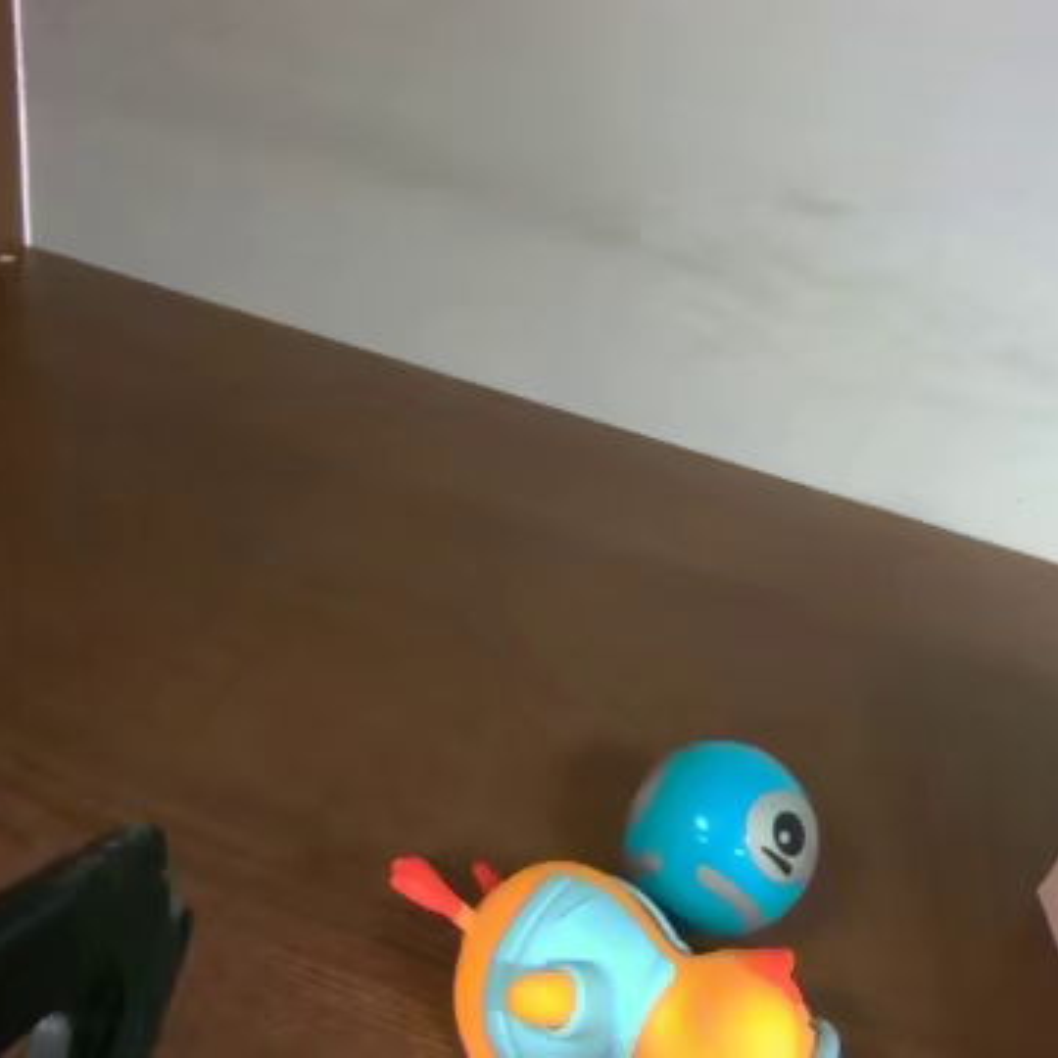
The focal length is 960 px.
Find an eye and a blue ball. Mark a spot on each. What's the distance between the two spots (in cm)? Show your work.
Eye: at (780, 824), depth ≈ 27.8 cm
Blue ball: at (721, 821), depth ≈ 27.6 cm
Gap across the image ≈ 1.7 cm
Depth gap = 27.8 - 27.6 = 0.2 cm
Straight-line distance = √(gap across the image² + depth gap²) = √(1.7² + 0.2²) = 1.7 cm
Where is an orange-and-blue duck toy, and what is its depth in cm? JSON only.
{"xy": [586, 983], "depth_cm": 22.2}
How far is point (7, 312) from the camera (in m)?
0.57
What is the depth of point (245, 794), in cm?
30.9
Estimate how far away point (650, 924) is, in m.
0.24
